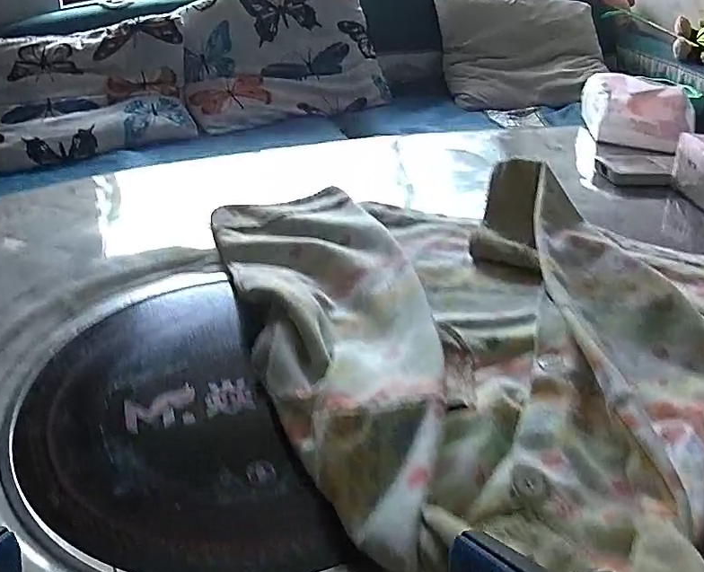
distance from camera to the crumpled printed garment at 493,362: 34.2 centimetres
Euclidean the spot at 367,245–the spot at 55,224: 26.2 centimetres
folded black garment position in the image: folded black garment not found
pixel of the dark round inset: 143,443
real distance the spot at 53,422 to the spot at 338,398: 14.4 centimetres
